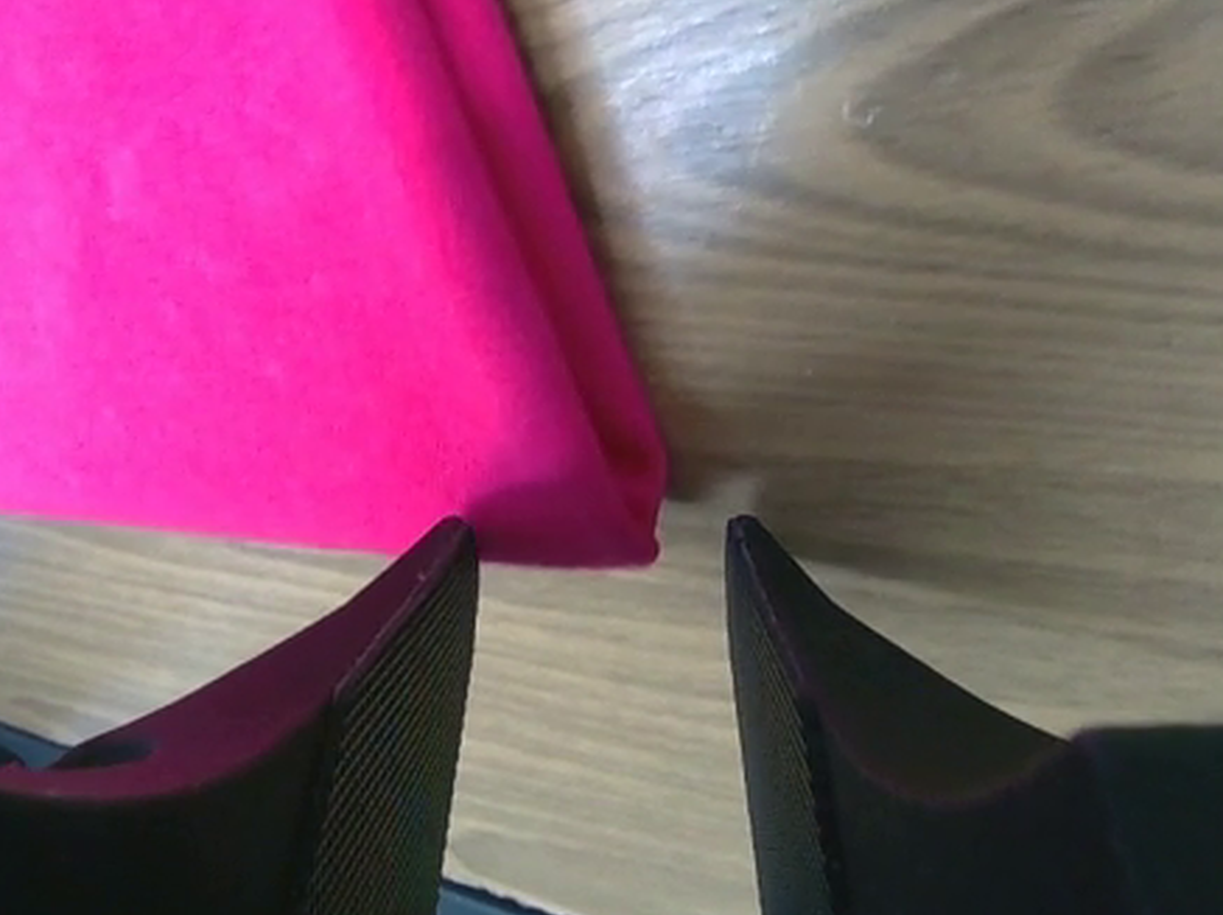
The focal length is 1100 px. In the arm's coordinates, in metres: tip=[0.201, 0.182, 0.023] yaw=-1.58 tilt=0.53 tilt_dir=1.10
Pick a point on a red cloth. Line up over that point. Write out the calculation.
Red cloth: pixel (158, 208)
Spot straight below the gripper: (595, 542)
Error right in the picture ≈ -0.067 m
Error up in the picture ≈ 0.036 m
Picture right, in the arm's axes = (cos(yaw), sin(yaw)) = (cos(-1.58), sin(-1.58)) = (-0.009, -1.000)
Picture up, in the arm's axes = (-sin(yaw), cos(yaw)) = (1.000, -0.009)
Move = error right × picture right + error up × picture up = -0.067 × (-0.009, -1.000) + 0.036 × (1.000, -0.009) = (0.037, 0.067) m
Target = tip + move = (0.201, 0.182) + (0.037, 0.067) = (0.238, 0.249) m
Distance to move = √(0.037² + 0.067²) = 0.077 m
Lined up before moving (within 0.02 m)? 0.077 ≥ 0.02, so no
